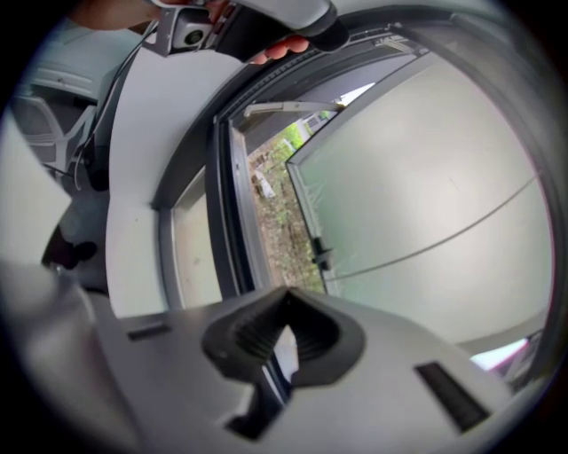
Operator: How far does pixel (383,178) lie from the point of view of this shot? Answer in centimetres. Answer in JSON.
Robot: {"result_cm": 31.4}
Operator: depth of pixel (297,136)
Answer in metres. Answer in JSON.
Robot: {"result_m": 2.124}
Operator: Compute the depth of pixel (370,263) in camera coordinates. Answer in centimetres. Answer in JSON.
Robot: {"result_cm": 34.8}
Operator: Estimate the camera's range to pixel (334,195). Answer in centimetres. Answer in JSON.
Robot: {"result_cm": 43.5}
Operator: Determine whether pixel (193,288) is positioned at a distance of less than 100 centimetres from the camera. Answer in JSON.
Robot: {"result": true}
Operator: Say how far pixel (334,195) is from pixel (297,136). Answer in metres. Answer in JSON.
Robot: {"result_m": 2.231}
